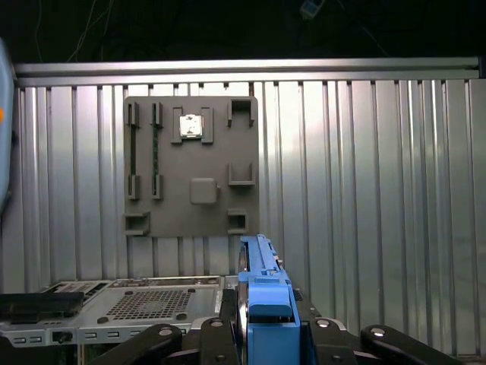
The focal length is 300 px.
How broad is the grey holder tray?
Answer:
Something like 20.2 cm.
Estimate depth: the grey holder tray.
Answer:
I'd say 46.0 cm.
